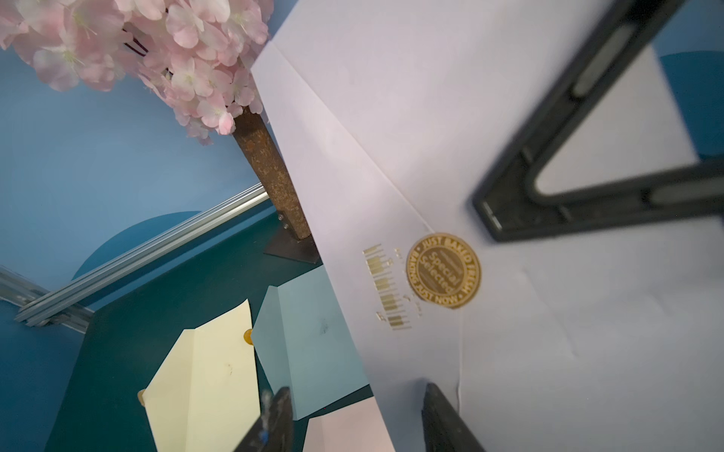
Nudge the envelope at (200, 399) a little leftward in the picture: are the gold seal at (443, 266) and the envelope then further apart or closer together?
Answer:
further apart
Suppose the envelope gets towed away from the gold seal. Which side of the envelope is at the back, left or right?
Answer:
right
